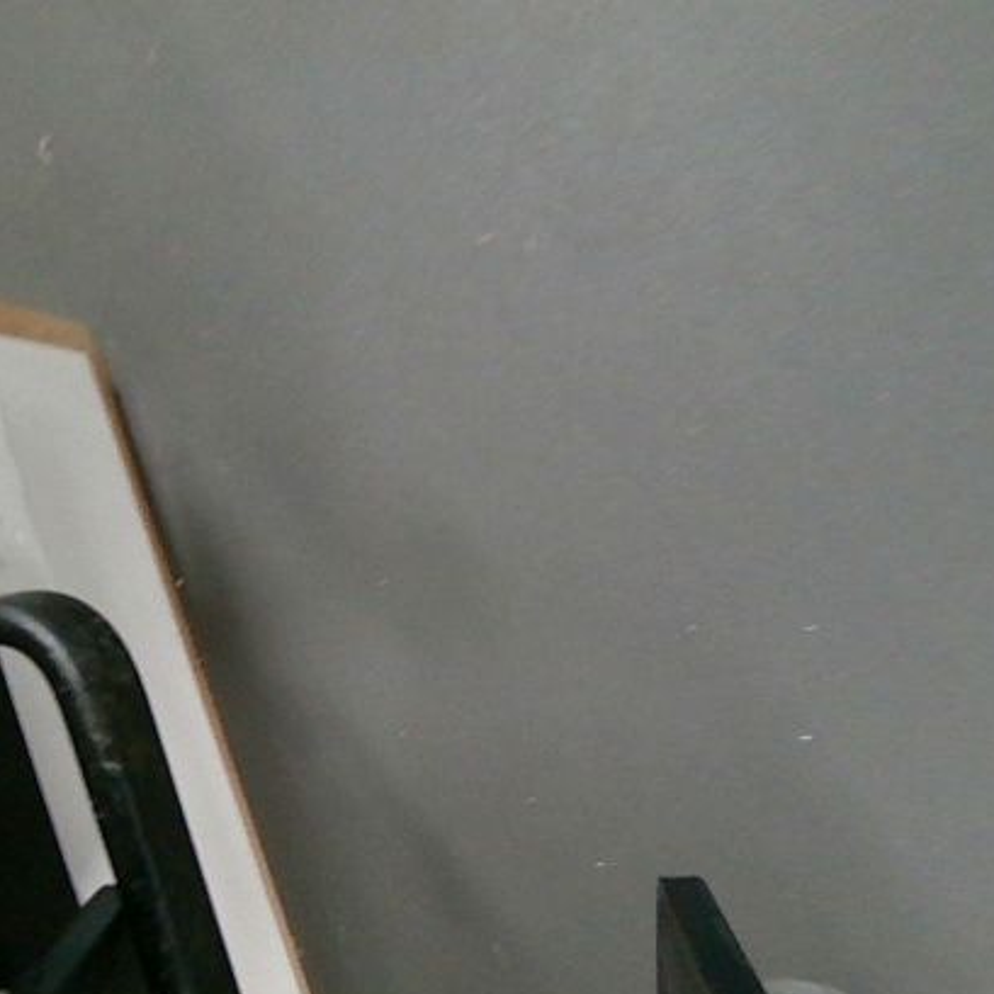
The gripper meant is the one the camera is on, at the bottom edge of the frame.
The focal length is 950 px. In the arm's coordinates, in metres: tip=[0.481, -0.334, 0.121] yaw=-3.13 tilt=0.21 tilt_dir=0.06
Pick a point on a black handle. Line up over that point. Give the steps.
Black handle: at (110, 805)
Going straight down, the gripper lands at: (527, 752)
Gap right in the image ~ -0.031 m
Gap up in the image ~ 0.038 m, after correcting for the viewing angle (in raw pixels, the point is below the landing spot)
Image right, in the arm's axes = (cos(yaw), sin(yaw)) = (cos(-3.13), sin(-3.13)) = (-1.000, -0.012)
Image up, in the arm's axes = (-sin(yaw), cos(yaw)) = (0.012, -1.000)
Move = gap right * image right + gap up * image up = -0.031 * (-1.000, -0.012) + 0.038 * (0.012, -1.000) = (0.031, -0.038) m
Goal = tip + move = (0.481, -0.334) + (0.031, -0.038) = (0.512, -0.372) m
Length of the move = sqrt(0.031**2 + (-0.038)**2) = 0.049 m
Already lined up (within 0.02 m)? 0.049 >= 0.02, so no
